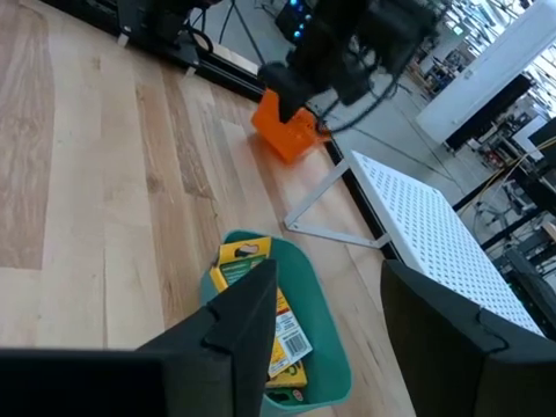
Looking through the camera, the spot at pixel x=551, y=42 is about 413.4 centimetres away.
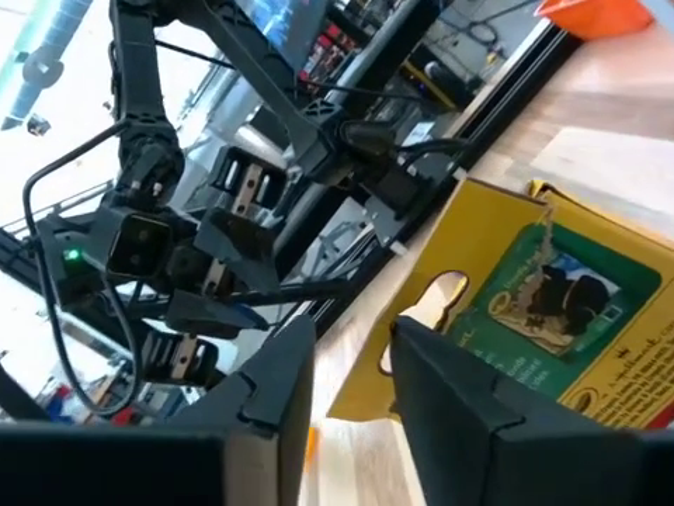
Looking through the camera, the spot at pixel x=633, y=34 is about 41.5 centimetres away.
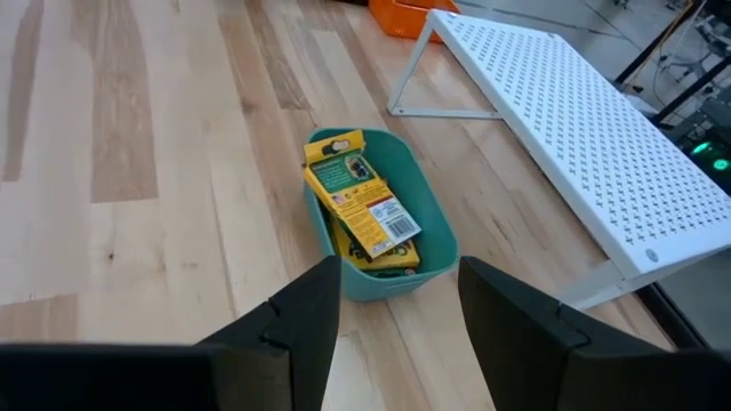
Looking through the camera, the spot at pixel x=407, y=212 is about 34.5 centimetres away.
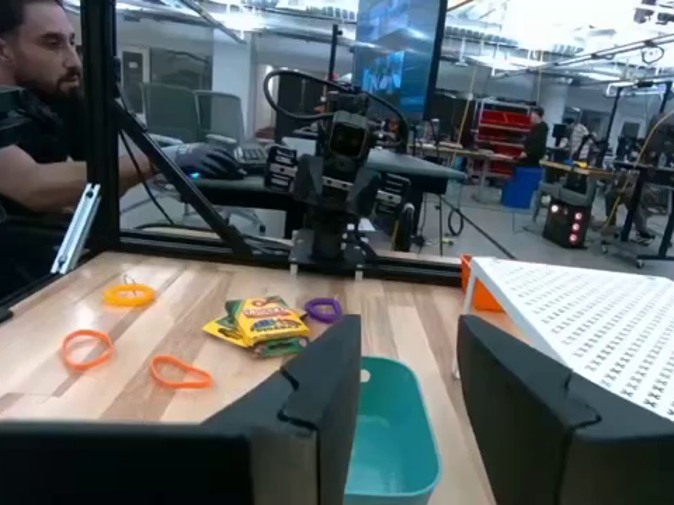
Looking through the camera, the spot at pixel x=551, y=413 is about 6.0 centimetres away.
